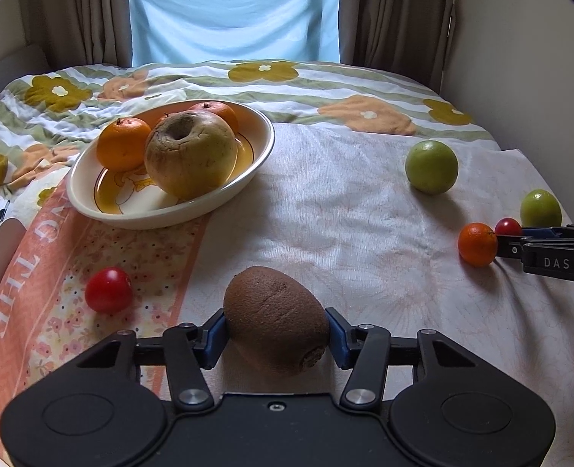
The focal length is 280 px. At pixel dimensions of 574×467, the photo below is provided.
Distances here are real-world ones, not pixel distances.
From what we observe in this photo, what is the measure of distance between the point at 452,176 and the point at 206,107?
0.24m

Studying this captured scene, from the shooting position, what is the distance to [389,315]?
168mm

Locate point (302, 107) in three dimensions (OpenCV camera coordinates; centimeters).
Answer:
(4.8, -37.2, 77.7)

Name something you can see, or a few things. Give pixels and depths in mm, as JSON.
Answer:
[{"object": "red tomato", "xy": [109, 290], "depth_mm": 148}, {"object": "pale cloth", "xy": [340, 222], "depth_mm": 219}, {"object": "cream bowl", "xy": [256, 165], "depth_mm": 206}, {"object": "brown kiwi", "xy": [276, 318], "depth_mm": 117}, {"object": "yellow-brown apple", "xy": [192, 153], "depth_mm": 178}]

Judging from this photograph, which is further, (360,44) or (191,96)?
(360,44)

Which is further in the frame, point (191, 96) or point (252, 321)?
point (191, 96)

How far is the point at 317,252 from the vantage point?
198 mm

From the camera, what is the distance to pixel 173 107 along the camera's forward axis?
28.9 centimetres

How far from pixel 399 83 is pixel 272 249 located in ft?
3.80

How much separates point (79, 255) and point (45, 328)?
0.225ft

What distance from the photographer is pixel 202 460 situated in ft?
0.13

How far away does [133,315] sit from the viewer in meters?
0.16

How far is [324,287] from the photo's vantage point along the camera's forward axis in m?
0.18

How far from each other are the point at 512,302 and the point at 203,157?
0.27 m

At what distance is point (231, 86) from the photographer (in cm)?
86.7

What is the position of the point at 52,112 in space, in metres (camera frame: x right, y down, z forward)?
(-0.861, -0.471, 0.707)

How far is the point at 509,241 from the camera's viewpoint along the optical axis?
175 mm

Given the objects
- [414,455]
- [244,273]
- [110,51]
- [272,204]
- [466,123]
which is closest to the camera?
[414,455]
